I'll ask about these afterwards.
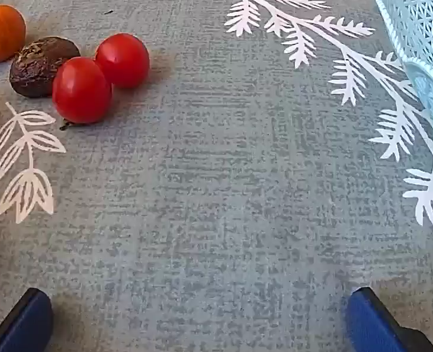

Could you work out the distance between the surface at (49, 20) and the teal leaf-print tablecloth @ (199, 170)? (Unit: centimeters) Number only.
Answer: 17.0
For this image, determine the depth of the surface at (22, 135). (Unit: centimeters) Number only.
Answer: 15.5
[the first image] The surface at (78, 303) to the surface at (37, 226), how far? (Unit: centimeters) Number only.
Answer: 3.7
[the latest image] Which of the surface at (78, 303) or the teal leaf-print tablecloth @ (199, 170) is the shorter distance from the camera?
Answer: surface at (78, 303)
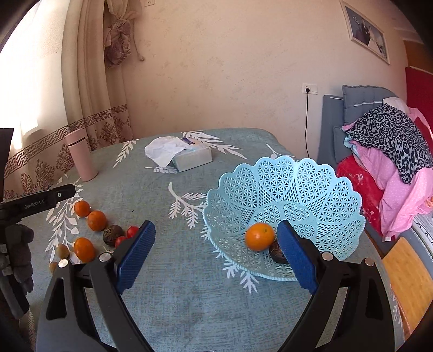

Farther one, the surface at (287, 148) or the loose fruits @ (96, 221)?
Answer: surface at (287, 148)
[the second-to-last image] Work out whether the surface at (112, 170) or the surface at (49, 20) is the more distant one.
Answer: surface at (49, 20)
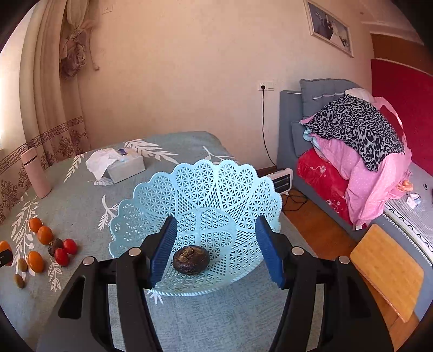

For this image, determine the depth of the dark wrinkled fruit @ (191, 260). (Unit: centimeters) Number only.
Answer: 16.3
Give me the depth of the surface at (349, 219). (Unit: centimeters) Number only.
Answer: 85.6
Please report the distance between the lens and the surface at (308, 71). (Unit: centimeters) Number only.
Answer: 131.6
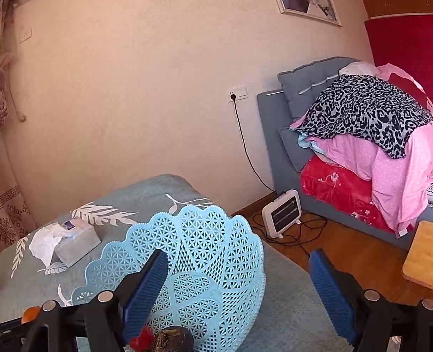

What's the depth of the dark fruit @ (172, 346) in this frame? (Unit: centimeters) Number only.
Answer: 13.2
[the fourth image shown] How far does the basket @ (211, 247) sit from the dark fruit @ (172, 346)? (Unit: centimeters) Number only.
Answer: 12.4
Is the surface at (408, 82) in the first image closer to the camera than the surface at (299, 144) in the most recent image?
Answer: yes
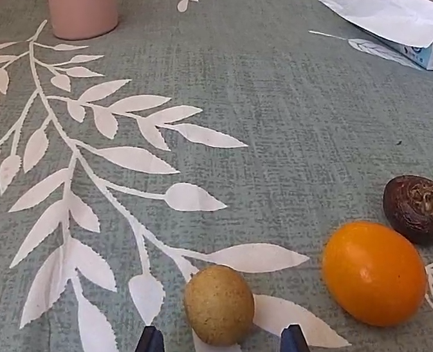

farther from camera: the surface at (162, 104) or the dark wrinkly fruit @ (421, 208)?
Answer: surface at (162, 104)
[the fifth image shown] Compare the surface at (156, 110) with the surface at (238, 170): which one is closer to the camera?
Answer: surface at (238, 170)
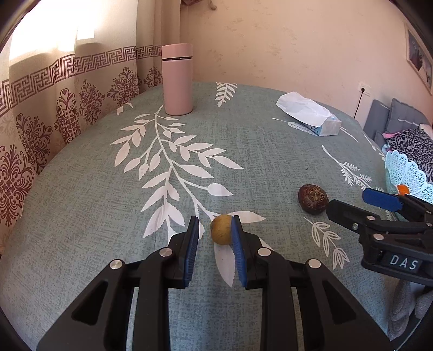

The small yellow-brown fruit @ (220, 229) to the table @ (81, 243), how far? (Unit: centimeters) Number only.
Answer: 14.3
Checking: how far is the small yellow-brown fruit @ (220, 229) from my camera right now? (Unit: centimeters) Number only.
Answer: 13.0
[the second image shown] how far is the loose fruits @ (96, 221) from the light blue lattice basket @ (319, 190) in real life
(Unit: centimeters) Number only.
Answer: 38.8
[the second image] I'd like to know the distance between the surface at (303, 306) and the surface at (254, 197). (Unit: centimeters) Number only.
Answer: 19.1
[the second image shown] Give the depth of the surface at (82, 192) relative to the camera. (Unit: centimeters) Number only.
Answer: 35.4
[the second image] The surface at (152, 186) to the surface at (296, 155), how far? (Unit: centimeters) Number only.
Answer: 148.7
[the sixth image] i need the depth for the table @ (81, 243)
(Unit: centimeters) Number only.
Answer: 12.0
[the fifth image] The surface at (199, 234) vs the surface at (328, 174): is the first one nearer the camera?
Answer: yes
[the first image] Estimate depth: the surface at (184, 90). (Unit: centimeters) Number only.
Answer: 17.1
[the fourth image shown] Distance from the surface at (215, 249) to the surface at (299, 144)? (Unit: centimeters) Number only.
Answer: 133.5
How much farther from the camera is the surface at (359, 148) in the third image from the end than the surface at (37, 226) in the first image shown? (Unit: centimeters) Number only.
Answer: 84.6
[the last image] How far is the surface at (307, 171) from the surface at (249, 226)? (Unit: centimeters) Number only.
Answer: 13.9
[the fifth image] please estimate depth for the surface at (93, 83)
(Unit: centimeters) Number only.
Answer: 26.4
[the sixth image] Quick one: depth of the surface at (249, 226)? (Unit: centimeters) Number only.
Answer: 15.8
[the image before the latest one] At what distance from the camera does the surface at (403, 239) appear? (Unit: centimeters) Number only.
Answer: 14.2
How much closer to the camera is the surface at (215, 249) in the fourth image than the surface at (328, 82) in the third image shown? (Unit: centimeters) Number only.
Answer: 95.8
